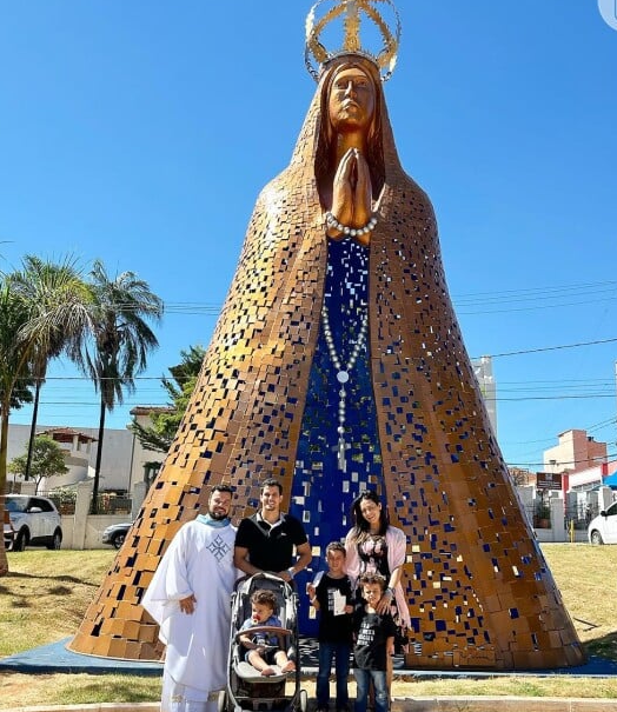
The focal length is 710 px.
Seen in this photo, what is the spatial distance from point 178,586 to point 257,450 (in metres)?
2.47

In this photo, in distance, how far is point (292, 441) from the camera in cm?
730

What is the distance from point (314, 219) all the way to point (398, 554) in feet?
14.9

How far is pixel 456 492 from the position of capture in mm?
7010

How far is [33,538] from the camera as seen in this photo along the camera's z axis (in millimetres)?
18172

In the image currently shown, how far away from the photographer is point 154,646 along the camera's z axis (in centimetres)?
636

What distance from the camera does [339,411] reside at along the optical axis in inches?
324

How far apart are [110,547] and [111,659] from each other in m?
13.9

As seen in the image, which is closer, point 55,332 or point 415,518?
point 415,518

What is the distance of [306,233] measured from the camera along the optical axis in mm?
8389

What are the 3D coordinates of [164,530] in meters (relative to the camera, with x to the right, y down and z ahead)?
(-1.38, 1.66, 6.78)

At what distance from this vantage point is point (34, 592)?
36.7 feet

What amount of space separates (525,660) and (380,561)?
2.34m

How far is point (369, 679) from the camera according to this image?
16.0 ft

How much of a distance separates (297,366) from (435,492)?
1953mm

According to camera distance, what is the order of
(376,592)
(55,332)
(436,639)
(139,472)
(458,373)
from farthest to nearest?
(139,472)
(55,332)
(458,373)
(436,639)
(376,592)

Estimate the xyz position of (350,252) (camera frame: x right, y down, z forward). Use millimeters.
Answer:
(503, -1245, 8518)

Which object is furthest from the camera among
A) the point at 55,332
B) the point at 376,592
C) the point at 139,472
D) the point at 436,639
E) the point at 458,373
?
the point at 139,472

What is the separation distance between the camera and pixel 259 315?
7.99 metres

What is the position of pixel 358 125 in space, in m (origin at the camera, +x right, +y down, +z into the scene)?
(0.62, -2.86, 8.81)

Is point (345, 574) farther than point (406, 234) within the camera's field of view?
No

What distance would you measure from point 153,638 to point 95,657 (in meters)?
0.56

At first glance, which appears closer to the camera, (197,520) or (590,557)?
(197,520)
